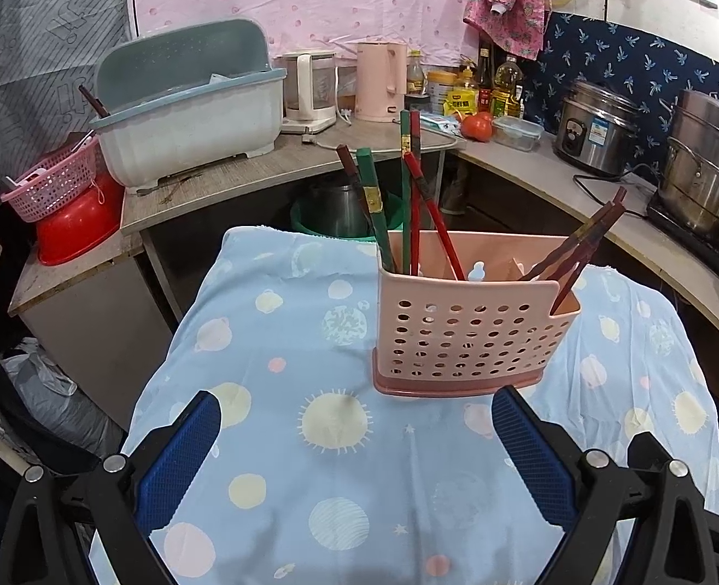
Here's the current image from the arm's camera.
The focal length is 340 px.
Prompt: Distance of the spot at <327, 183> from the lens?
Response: About 84.0 centimeters from the camera.

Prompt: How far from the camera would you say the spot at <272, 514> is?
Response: Close to 22.3 centimeters.

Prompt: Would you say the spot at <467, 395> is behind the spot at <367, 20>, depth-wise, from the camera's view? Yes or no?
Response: no

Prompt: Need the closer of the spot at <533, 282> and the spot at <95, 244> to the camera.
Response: The spot at <533, 282>, by the look of it.

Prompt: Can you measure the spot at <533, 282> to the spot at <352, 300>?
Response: Around 22.8 centimeters.

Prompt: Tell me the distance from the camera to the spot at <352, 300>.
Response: It's 40.4 centimeters away.

